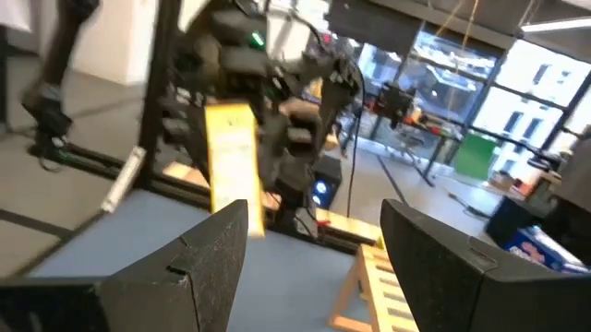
- How far forward along the gripper's axis does the box at column 530, row 244 sit relative to the gripper's fingertips? Tell me briefly.
- 23.2 cm forward.
- lateral offset of the box at column 530, row 244 from the gripper fingers? Tell me briefly.
- About 29.9 cm to the right, I think.
- To center the gripper's aim on the box at column 530, row 244, which vertical direction in the camera picture? Use a full sentence.
- Head down to aim at the box at column 530, row 244.
